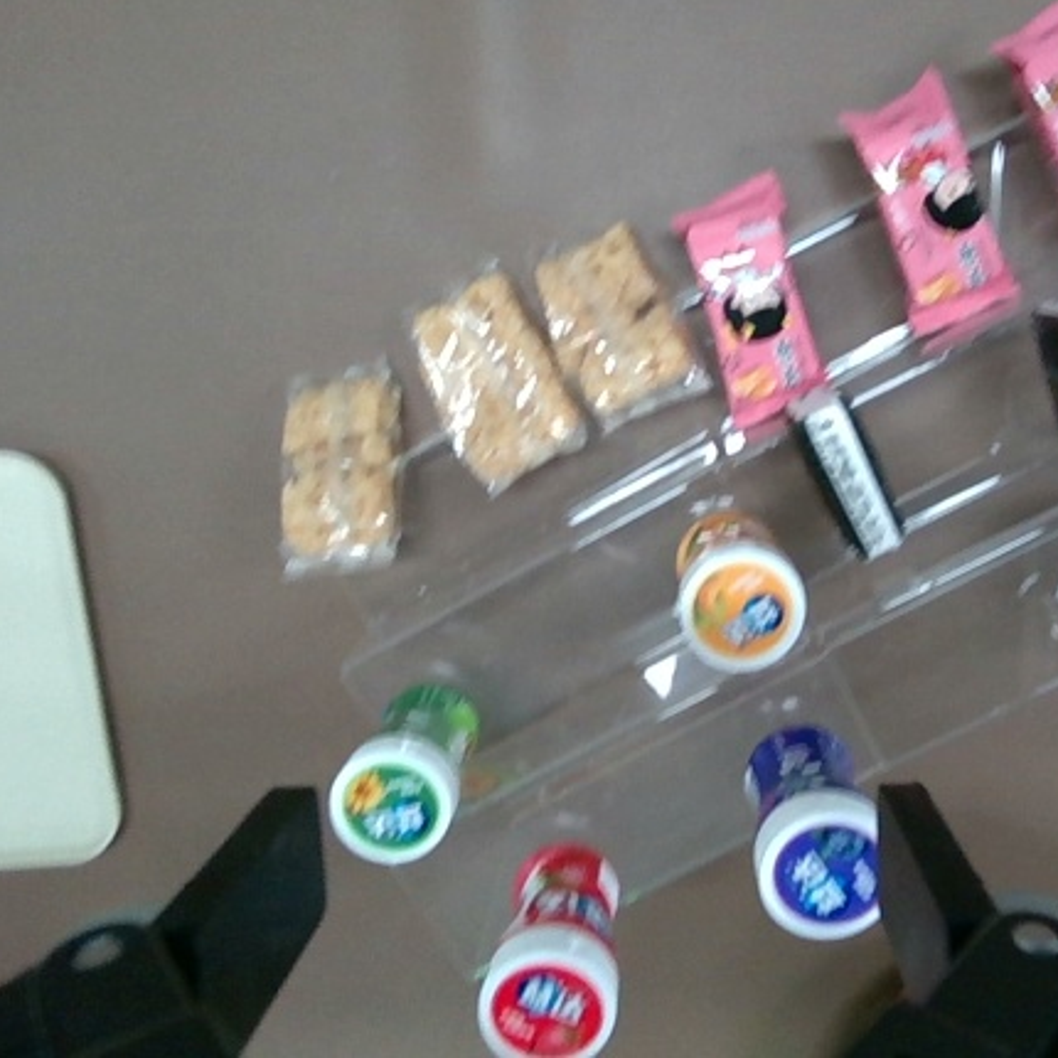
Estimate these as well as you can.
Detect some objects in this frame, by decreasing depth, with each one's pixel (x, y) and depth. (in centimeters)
pink snack packet: [754, 306]; 49.1 cm
pink snack packet: [914, 148]; 48.5 cm
black white small box: [830, 436]; 42.5 cm
white bottle green cap: [394, 798]; 42.5 cm
white bottle red cap: [549, 987]; 37.0 cm
white bottle green cap: [815, 855]; 36.3 cm

